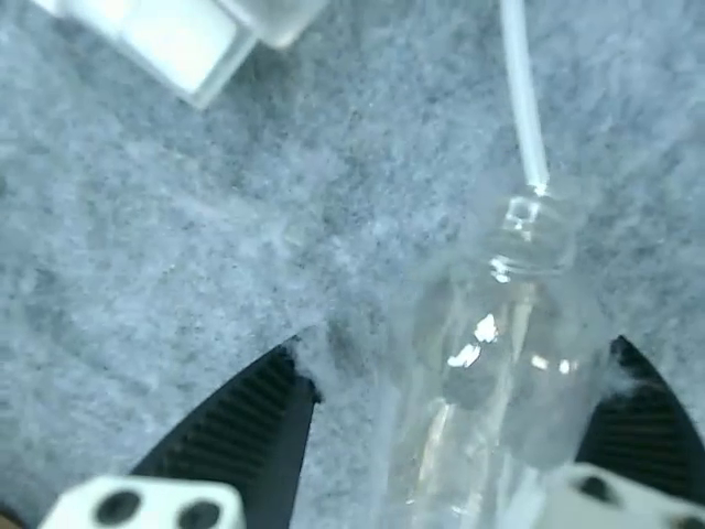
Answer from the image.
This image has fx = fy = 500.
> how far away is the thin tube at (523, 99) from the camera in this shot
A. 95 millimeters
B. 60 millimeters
A
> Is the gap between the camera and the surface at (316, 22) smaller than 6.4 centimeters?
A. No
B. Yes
A
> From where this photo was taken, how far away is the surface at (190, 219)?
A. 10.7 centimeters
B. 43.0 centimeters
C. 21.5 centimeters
A
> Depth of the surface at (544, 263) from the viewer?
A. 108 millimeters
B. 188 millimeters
A
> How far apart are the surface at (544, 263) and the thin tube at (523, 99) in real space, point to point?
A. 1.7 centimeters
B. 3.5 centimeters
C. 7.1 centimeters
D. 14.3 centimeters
B
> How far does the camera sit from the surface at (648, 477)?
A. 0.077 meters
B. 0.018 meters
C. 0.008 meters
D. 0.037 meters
A
